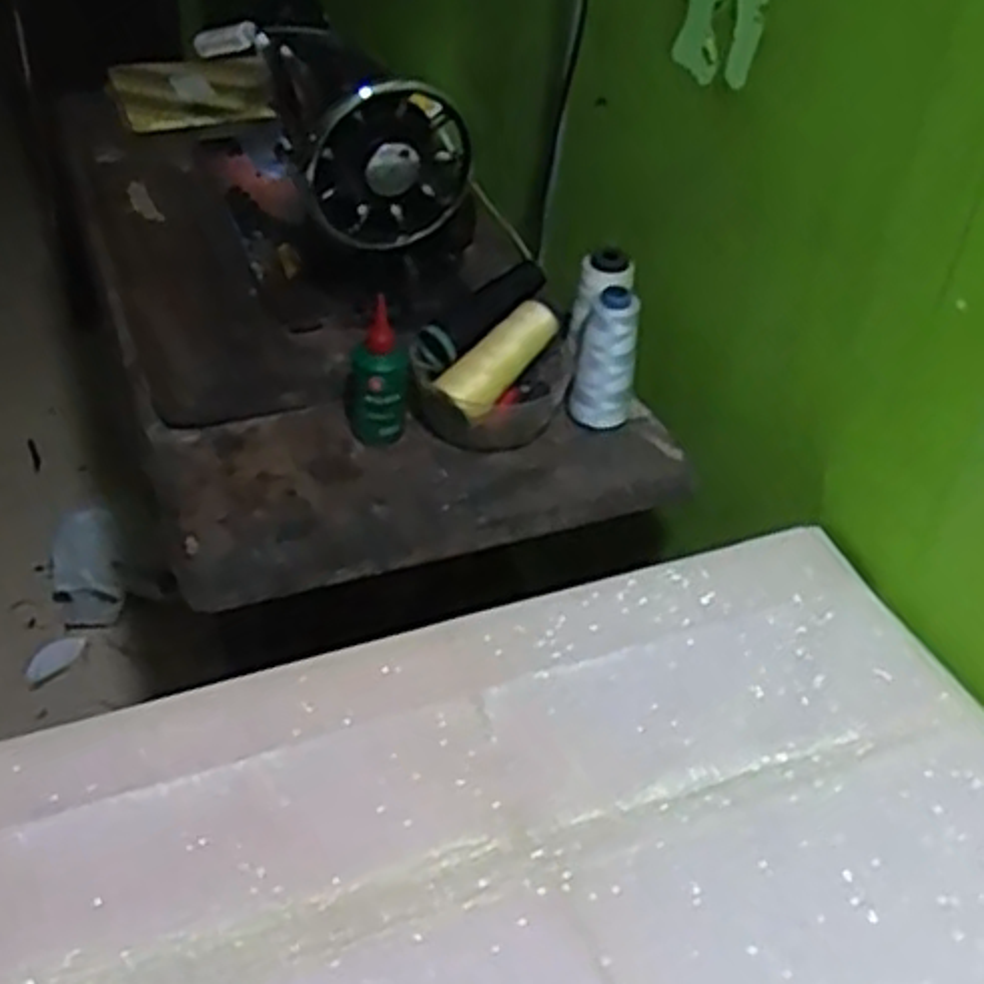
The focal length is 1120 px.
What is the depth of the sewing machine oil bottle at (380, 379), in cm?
83.7
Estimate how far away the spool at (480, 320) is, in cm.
86.8
